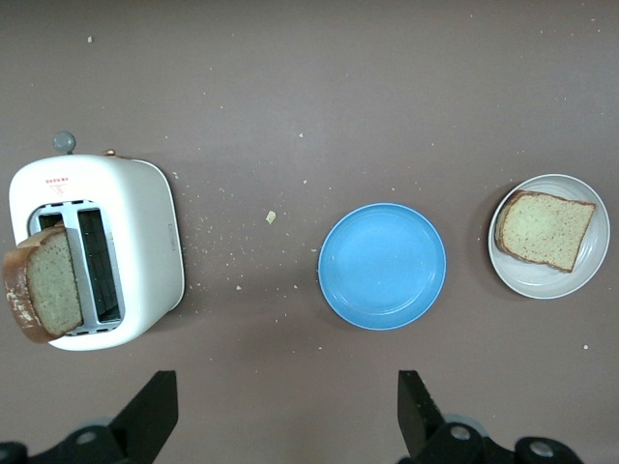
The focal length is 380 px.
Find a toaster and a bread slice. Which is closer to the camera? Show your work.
Toaster: pixel (112, 202), depth: about 41.0 cm
Bread slice: pixel (37, 270), depth: about 35.7 cm
Comparison: 35.7 < 41.0
Closer to the camera: bread slice
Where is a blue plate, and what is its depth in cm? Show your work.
Position in the image: (381, 261)
Opposite edges: (318, 266), (445, 266)
Span in pixels = 445 - 318 = 127 px
Real span: about 20.0 cm
Distance = focal length * real span / span in pixels = 380 * 20.0 / 127 = 59.8 cm
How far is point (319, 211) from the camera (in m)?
0.59
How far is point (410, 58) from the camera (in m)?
0.57
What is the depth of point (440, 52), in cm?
56.9
